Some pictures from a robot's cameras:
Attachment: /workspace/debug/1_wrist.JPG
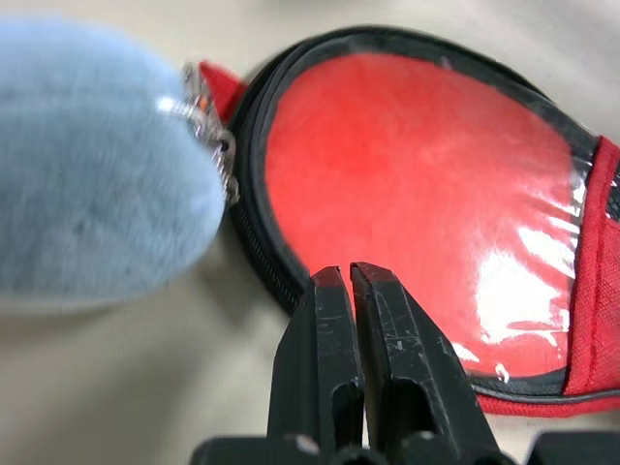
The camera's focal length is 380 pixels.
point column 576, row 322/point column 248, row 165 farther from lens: point column 576, row 322
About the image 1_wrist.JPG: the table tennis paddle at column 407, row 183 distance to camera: 16.1 centimeters
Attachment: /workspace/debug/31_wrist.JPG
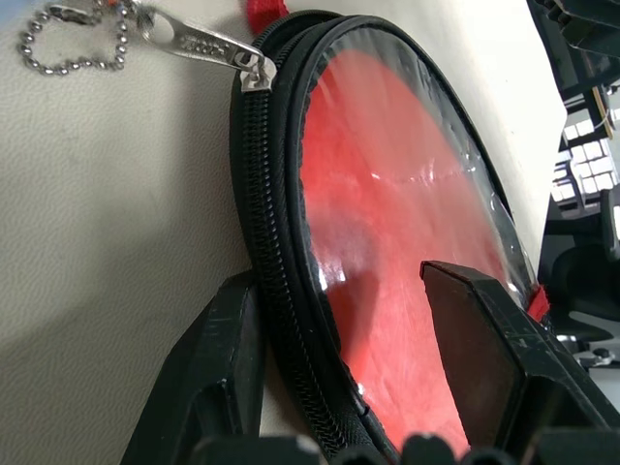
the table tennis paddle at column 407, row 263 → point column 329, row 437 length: 6.8 centimeters
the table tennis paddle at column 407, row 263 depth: 13.7 centimeters
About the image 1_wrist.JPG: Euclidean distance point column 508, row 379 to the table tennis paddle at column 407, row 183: 8.4 centimeters
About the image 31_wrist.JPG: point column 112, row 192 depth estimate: 8.3 centimeters
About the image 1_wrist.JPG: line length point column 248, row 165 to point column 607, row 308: 15.7 centimeters
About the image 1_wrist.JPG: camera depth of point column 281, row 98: 14.9 centimeters
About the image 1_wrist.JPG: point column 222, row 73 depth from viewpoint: 15.7 centimeters
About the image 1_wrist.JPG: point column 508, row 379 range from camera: 13.7 centimeters
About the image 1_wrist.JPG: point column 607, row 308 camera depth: 15.7 centimeters
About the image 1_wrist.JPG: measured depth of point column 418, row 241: 15.0 centimeters
